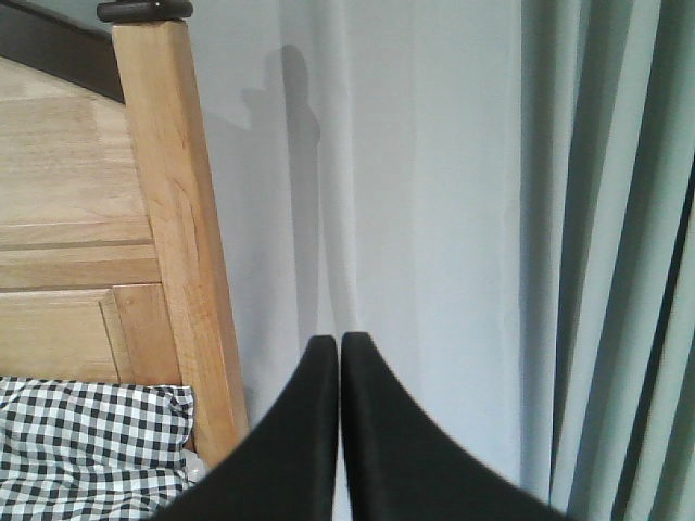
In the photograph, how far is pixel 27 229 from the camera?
619 millimetres

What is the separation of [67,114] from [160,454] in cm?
36.5

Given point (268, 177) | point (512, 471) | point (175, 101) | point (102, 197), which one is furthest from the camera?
point (512, 471)

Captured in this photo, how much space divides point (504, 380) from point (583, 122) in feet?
1.32

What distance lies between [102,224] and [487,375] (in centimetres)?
59.4

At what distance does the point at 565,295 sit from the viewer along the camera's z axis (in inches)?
32.86

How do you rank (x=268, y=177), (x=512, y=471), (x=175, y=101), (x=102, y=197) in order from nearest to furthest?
(x=175, y=101), (x=102, y=197), (x=268, y=177), (x=512, y=471)

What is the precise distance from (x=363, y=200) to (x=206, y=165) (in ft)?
0.74

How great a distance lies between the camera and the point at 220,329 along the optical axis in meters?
0.65

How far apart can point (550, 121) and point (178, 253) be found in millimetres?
509

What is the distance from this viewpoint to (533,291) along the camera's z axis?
0.82 metres

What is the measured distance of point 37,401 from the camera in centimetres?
65.3

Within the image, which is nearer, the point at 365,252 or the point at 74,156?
the point at 74,156

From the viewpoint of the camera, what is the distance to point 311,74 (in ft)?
2.14

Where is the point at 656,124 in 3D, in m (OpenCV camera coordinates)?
(0.441, -0.156, 0.750)

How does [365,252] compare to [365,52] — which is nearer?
[365,52]

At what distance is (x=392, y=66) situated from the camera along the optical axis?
0.64 m

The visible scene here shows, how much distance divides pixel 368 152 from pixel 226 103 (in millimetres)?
194

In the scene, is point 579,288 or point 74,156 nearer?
point 74,156

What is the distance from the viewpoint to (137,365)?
2.240ft

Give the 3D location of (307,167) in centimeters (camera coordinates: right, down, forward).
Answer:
(-3.8, -9.7, 74.8)

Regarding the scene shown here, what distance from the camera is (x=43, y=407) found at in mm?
649

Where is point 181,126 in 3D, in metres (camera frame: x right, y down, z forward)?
(-0.158, -0.114, 0.557)
